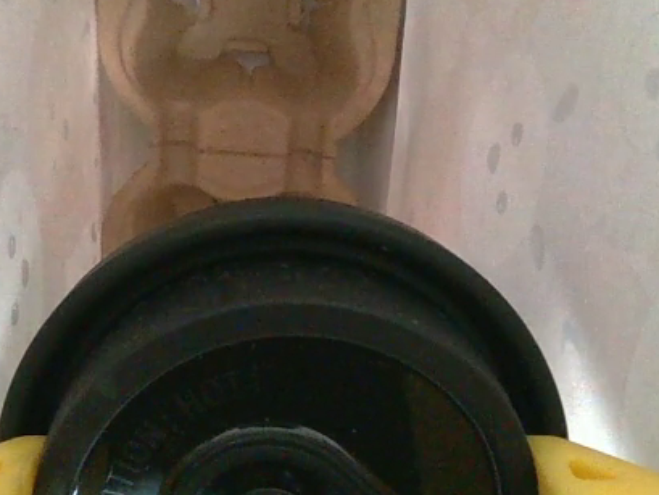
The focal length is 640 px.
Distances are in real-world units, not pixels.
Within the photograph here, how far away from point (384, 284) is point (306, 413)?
20mm

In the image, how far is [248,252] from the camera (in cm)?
8.8

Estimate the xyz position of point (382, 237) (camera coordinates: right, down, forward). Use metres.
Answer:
(0.007, -0.001, 0.090)

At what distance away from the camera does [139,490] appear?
0.260 feet

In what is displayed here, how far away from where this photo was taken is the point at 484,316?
9.4 centimetres

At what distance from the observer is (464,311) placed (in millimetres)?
94

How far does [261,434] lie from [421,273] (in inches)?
1.25

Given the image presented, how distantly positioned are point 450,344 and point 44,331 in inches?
2.18

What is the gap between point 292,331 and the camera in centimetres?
7.7

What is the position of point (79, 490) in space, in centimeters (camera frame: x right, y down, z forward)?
(-3.1, 3.0, 7.7)

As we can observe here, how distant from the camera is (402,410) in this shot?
0.082 metres

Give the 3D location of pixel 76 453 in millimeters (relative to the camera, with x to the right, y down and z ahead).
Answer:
(-31, 25, 76)

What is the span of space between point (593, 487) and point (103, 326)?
0.216 feet

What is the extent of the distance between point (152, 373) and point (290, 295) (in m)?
0.019

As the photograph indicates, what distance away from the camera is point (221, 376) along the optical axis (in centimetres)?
7.9

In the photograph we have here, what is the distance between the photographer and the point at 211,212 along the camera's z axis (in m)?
0.087

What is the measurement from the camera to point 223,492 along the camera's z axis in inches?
3.16
